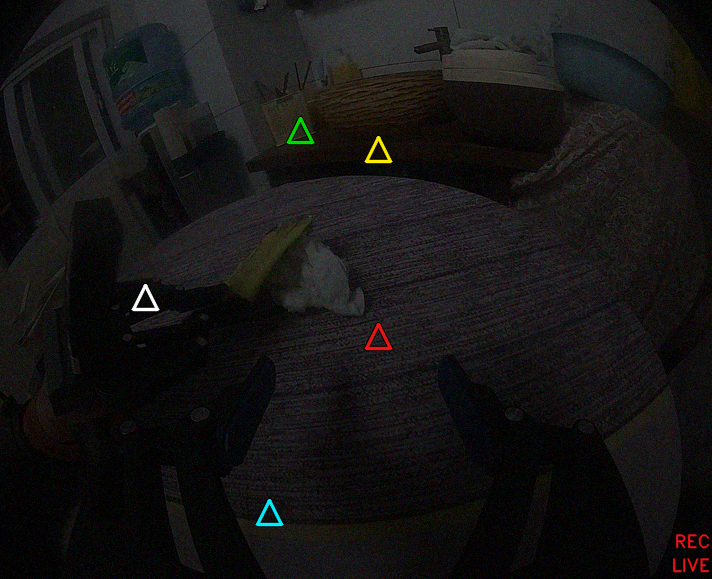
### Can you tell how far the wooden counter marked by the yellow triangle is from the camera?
about 53.2 cm

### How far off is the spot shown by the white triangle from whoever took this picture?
about 16.6 cm

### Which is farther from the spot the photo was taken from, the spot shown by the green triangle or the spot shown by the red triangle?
the spot shown by the green triangle

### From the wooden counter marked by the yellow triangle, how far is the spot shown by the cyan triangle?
about 60.4 cm

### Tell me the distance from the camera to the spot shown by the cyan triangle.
about 11.1 cm

